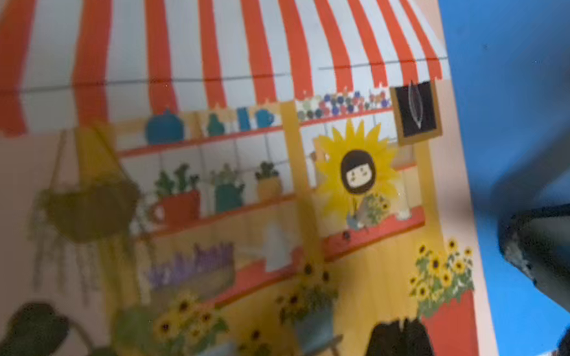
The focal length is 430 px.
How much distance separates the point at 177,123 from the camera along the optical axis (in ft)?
0.33

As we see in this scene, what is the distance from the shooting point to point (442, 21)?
0.13 m

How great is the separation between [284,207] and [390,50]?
5.1cm

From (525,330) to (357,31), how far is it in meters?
0.11

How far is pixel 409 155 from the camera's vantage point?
12.2 cm

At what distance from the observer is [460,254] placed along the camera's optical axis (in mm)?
128

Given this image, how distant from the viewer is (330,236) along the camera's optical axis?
112mm

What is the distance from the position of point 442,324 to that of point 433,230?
0.02 m

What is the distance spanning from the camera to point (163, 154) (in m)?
0.10

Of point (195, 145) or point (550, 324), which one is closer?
point (195, 145)

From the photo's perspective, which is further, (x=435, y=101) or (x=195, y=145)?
(x=435, y=101)

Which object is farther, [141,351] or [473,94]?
[473,94]

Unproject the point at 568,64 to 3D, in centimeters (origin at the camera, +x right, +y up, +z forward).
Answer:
(11.6, 4.2, 15.4)

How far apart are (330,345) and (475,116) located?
77mm

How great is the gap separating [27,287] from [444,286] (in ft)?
0.31

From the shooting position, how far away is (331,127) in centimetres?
11.2

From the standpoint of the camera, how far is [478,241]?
0.434 feet

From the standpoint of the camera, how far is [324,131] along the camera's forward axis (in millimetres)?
112

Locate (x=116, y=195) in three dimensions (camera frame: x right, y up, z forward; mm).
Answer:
(-30, -2, 96)

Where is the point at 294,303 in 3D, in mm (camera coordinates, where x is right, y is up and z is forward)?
(4, -26, 109)

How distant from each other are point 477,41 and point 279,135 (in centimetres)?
7.9
